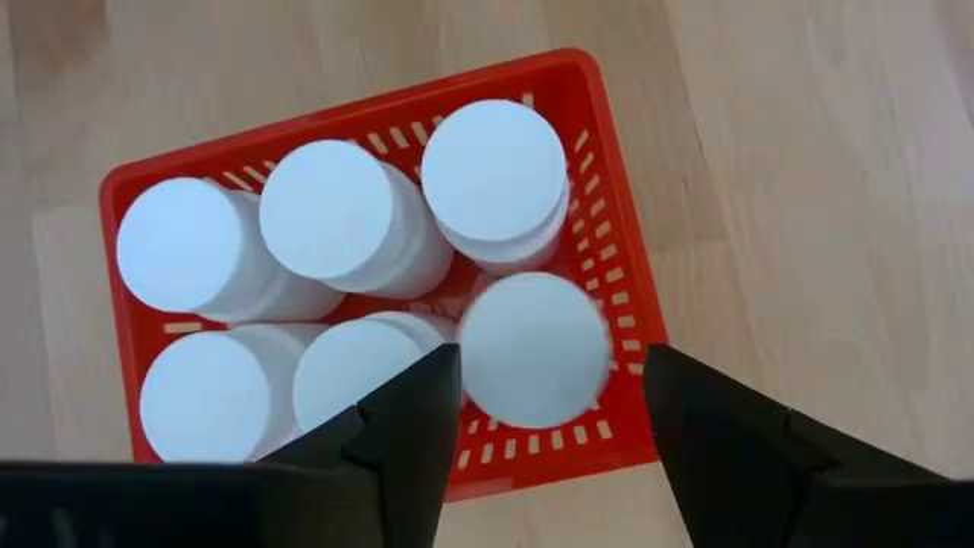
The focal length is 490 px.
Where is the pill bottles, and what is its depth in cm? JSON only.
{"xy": [331, 213], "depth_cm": 11.9}
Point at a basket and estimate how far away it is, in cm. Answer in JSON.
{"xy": [618, 198], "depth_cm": 12.5}
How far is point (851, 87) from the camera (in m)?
0.178
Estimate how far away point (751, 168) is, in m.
0.178
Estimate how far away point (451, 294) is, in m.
0.181
